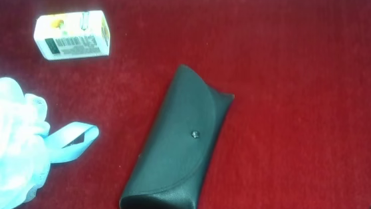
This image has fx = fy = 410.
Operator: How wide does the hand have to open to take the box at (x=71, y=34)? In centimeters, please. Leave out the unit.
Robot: 5.2
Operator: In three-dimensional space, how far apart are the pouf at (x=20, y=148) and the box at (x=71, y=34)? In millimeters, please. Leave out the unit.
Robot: 176
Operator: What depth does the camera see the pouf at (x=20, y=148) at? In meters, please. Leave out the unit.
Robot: 0.347
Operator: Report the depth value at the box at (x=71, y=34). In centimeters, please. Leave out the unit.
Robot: 46.5
